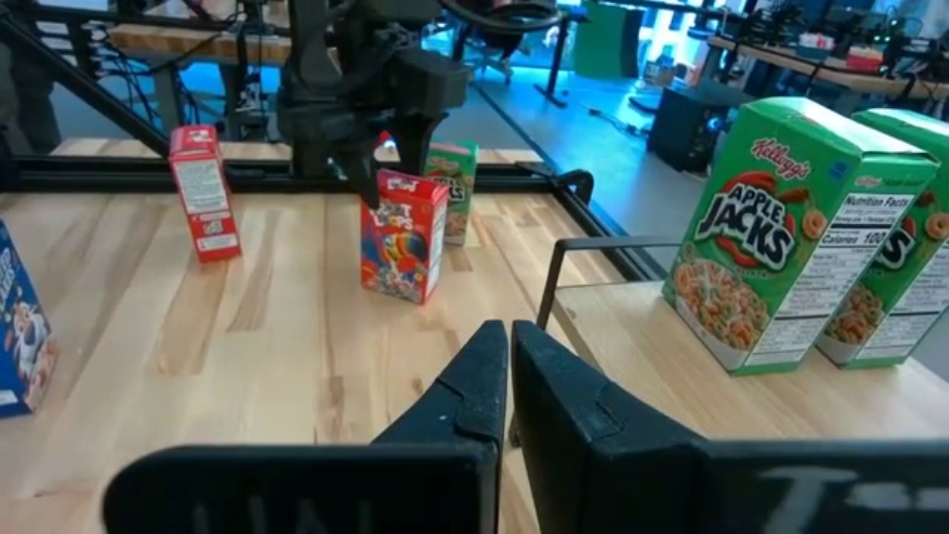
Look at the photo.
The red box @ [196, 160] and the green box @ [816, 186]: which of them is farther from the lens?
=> the red box
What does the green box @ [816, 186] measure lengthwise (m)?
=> around 0.129 m
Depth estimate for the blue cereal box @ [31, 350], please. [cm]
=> around 34.3 cm
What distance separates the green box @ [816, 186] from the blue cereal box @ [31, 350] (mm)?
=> around 489 mm
